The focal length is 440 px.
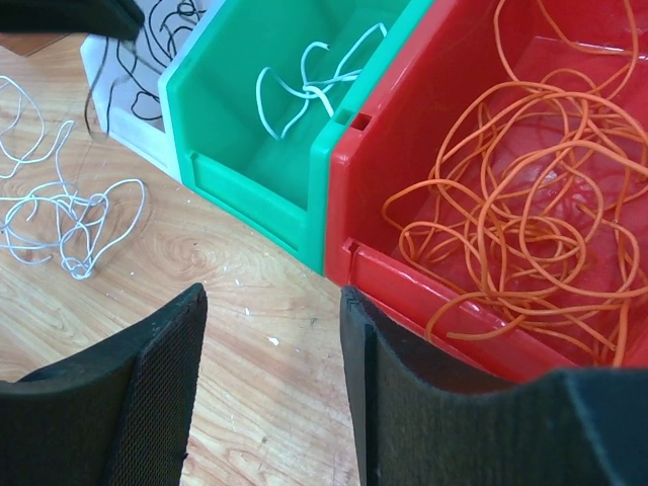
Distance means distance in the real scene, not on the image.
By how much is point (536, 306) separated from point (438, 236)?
5.0cm

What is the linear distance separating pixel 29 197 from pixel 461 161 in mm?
408

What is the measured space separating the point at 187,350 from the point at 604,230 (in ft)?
0.563

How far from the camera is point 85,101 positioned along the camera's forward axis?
423 mm

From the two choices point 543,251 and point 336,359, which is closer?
point 543,251

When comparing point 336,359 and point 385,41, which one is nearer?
point 385,41

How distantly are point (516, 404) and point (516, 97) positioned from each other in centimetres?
19.0

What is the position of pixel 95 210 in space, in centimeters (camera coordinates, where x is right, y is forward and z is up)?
(-19.3, 35.2, 2.8)

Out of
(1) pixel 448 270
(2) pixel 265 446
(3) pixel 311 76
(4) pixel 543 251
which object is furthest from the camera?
(3) pixel 311 76

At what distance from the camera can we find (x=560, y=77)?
0.219m

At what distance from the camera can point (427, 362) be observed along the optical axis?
8.5 cm

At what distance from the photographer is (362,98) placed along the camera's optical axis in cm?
17.2

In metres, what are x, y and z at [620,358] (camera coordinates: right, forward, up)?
(0.081, 0.125, -0.032)

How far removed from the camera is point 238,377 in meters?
0.241

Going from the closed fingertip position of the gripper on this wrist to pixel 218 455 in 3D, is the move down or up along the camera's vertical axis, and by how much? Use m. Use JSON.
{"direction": "down", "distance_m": 0.095}

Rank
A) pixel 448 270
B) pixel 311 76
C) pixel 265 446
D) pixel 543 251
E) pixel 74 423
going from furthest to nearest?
pixel 311 76
pixel 265 446
pixel 448 270
pixel 543 251
pixel 74 423

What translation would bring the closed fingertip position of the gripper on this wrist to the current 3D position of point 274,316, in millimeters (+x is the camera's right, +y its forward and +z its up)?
(-11, 97, -23)

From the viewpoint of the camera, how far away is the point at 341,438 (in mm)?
206

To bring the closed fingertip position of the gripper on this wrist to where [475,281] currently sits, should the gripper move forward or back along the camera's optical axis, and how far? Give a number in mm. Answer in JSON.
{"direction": "forward", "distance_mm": 32}

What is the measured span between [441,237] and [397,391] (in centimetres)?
13.4

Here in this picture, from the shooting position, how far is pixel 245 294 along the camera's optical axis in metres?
0.258

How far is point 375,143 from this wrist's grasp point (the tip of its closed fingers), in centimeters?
7.0

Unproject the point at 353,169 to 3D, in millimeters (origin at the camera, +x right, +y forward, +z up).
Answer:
(11, 164, 27)

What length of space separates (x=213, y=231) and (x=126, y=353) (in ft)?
0.688

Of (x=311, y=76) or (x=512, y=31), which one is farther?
(x=311, y=76)

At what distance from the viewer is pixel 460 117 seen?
7.21 inches

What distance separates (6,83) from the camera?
0.529 meters
